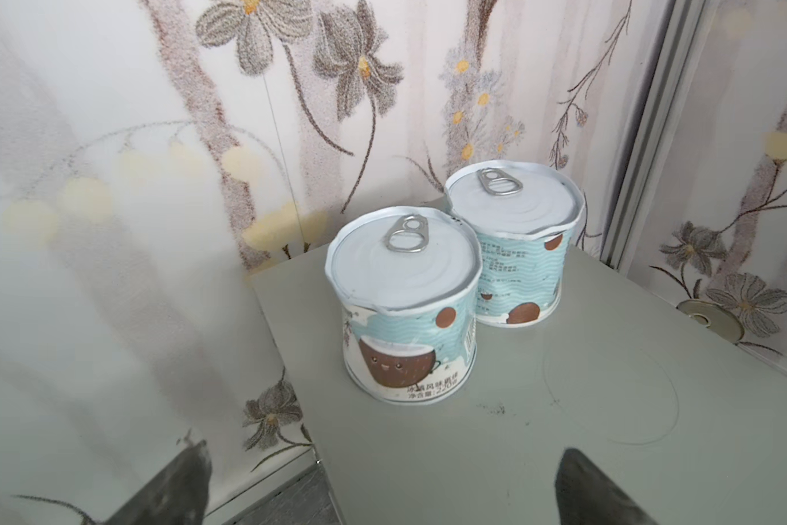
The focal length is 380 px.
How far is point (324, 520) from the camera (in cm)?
46.9
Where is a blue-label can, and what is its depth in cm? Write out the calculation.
Position in the image: (519, 202)
Opposite edges: (505, 161), (545, 317)
Size in the image = sqrt((545 - 505)^2 + (317 - 161)^2) = 161 px
True size ≈ 9.2 cm
Depth = focal length * true size / size in the image = 380 * 9.2 / 161 = 21.7 cm
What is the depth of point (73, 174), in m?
0.284
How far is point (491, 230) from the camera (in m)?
0.191
